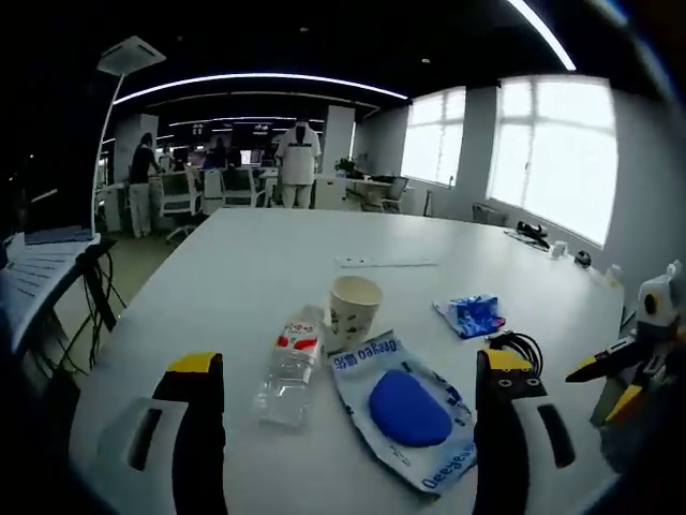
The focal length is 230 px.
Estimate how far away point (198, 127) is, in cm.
237.7
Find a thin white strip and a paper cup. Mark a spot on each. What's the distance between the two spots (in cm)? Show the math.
Thin white strip: pixel (348, 83), depth ≈ 339.5 cm
Paper cup: pixel (356, 295), depth ≈ 28.5 cm
Difference in the image plane ≈ 331.5 cm
Depth difference = 339.5 − 28.5 = 311.0 cm
Total distance = √(difference in the image plane² + depth difference²) = √(331.5² + 311.0²) = 454.5 cm
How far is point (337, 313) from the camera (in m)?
0.277
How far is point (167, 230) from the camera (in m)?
2.527
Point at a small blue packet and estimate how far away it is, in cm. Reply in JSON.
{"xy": [473, 317], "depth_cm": 36.4}
